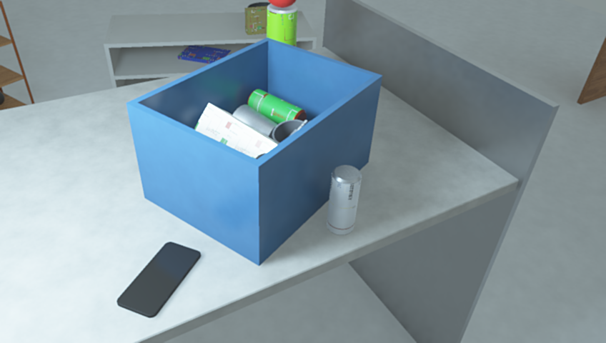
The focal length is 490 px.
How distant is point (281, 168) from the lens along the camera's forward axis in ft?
2.60

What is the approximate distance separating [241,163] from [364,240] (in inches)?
12.22

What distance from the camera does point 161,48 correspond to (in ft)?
7.08

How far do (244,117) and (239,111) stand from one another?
0.060 ft

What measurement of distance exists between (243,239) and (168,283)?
143 mm

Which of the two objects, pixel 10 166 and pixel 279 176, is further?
pixel 10 166

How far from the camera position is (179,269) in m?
0.84

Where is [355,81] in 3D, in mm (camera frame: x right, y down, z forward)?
(111, -190, 1026)

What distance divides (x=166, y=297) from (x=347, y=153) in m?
0.45

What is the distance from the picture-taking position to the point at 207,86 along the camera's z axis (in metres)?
1.00

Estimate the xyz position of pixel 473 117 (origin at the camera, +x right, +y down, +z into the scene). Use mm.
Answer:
(409, -129, 1168)

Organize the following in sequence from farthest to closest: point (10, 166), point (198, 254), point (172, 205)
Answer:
point (10, 166), point (172, 205), point (198, 254)

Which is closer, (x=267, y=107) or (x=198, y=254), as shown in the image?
(x=198, y=254)

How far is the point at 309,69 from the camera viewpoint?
1082 mm

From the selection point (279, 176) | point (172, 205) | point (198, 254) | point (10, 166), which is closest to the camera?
point (279, 176)

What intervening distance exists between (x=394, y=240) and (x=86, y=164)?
2.243 feet

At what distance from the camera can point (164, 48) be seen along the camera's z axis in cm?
216.4

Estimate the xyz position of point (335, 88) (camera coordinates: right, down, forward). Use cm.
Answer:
(7.1, -18.1, 106.6)

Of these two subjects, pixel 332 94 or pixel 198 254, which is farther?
pixel 332 94

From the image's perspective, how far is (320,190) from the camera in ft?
3.15

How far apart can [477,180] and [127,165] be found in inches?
30.68

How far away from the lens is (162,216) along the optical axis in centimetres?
95.2

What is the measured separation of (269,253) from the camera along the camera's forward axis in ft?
2.88
